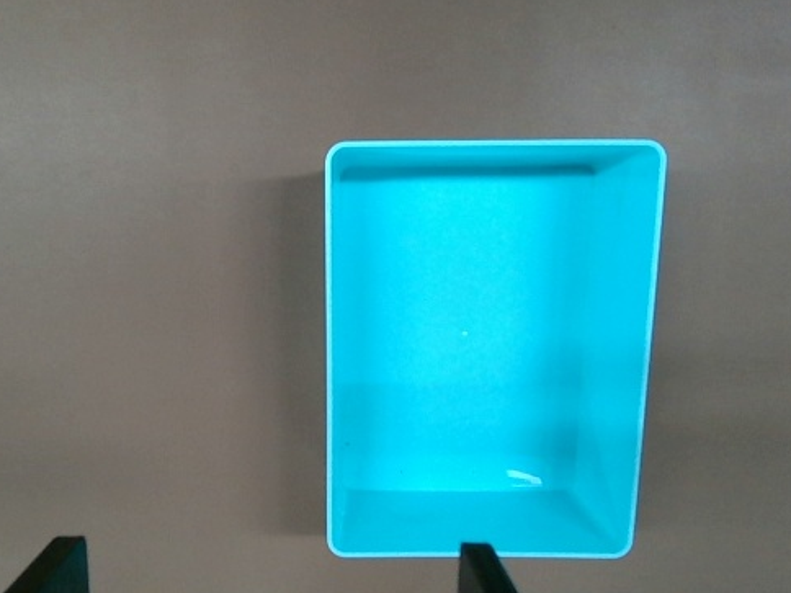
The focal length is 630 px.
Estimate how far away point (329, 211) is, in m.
0.444
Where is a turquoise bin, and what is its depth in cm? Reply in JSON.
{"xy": [492, 263], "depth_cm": 54.8}
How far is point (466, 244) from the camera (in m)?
0.547
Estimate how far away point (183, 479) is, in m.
0.593
